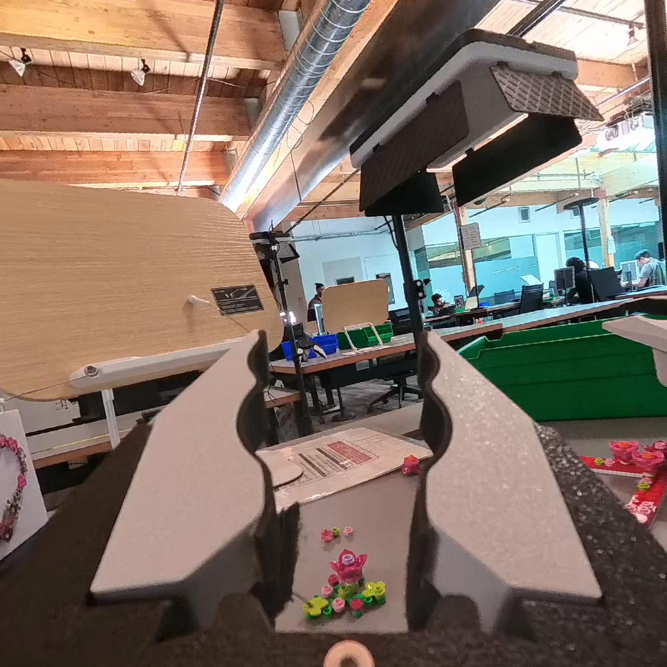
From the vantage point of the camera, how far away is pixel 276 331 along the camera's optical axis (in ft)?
1.980

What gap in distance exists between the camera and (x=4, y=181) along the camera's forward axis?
457 millimetres

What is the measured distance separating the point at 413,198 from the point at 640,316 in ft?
1.585

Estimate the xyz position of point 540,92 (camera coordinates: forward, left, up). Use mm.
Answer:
(515, -242, 275)

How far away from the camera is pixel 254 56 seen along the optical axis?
3.531 metres

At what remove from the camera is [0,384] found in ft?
1.241

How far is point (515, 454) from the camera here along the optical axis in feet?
0.269

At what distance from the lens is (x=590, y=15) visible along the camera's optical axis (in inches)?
170.10

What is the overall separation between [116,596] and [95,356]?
1.426 feet

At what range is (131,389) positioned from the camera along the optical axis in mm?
2727

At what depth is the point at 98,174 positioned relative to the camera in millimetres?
5283

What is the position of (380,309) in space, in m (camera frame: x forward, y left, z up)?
(2.146, -0.245, 0.106)

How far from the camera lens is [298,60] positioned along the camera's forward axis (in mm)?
3048

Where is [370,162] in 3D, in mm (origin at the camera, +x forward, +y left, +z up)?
(671, -59, 254)
